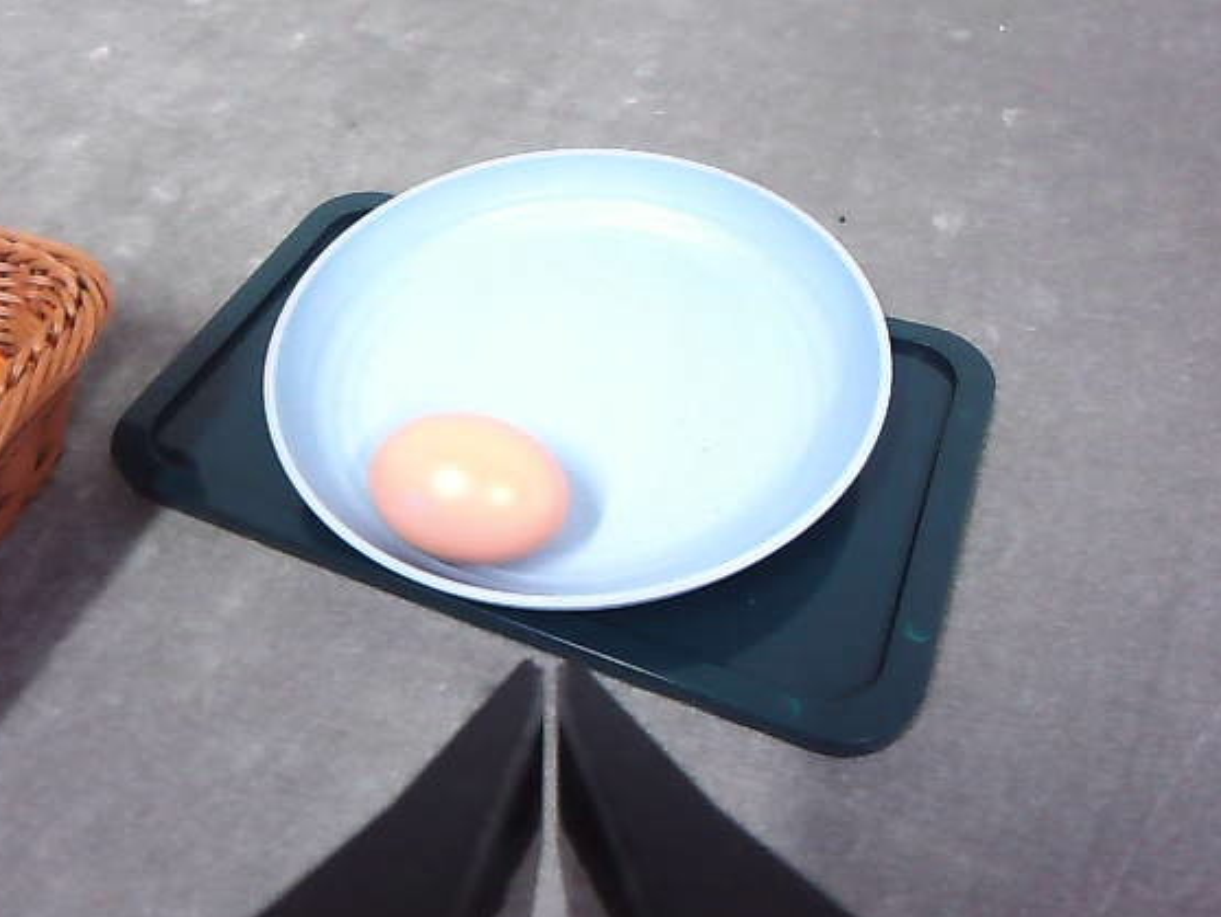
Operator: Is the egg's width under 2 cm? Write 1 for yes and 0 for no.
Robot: 0
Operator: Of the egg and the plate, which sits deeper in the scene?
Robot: The plate
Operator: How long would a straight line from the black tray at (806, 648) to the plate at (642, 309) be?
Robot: 14.0 cm
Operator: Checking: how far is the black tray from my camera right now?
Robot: 27.6 cm
